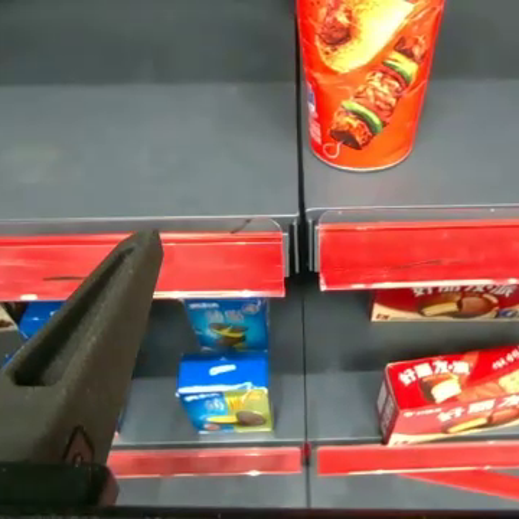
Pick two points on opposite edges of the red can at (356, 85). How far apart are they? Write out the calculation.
Actual size ~ 6.6 cm
Opposite edges: (306, 85), (426, 85)
Size in the image = 426 - 306 = 120 px
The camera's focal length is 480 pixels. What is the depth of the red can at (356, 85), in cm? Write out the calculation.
Distance from the camera = focal length * actual size / size in the image = 480 * 6.6 / 120 = 26.4 cm
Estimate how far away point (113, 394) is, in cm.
9.2
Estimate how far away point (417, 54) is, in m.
0.24
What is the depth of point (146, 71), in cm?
37.3
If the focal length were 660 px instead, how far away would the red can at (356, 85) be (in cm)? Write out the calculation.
Distance from the camera = focal length * actual size / size in the image = 660 * 6.6 / 120 = 36.3 cm
